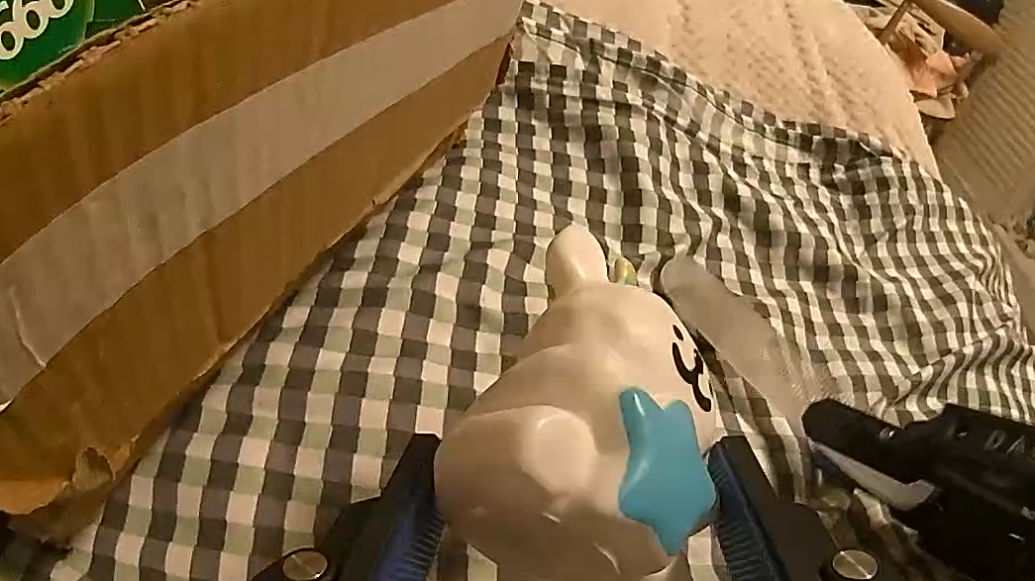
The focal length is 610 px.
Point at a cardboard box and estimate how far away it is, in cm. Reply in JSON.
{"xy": [75, 306], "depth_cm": 8.4}
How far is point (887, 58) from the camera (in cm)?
48.0
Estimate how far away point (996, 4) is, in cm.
185.3
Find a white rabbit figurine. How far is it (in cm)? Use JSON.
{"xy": [576, 475], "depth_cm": 8.8}
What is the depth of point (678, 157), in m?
0.350
